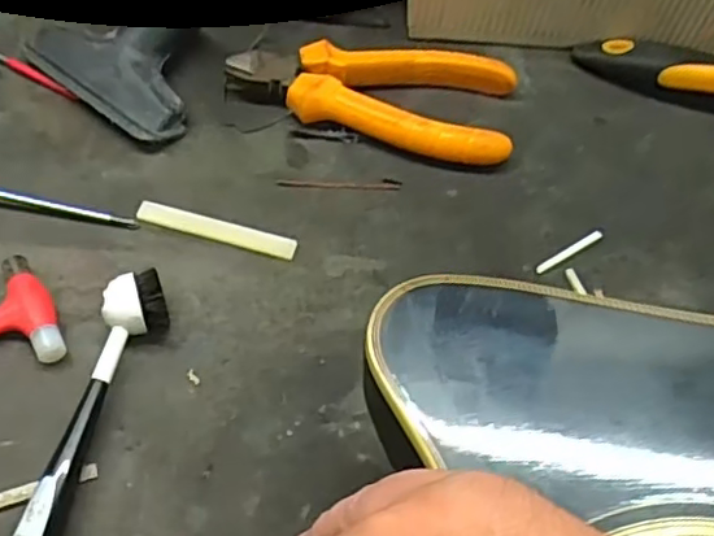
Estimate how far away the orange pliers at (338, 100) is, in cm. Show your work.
Edges: (226, 59), (515, 91)
Physical size across the line of sight ≈ 15.8 cm
Size in the image = √((515 - 226)² + (91 - 59)²) = 291 px
Focal length ≈ 760 px
Depth = focal length × physical size / size in the image = 760 × 15.8 / 291 = 41.3 cm
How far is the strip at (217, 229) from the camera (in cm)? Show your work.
Edges: (138, 209), (296, 251)
Physical size across the line of sight ≈ 8.1 cm
Size in the image = √((296 - 138)² + (251 - 209)²) = 163 px
Depth = focal length × physical size / size in the image = 760 × 8.1 / 163 = 37.8 cm
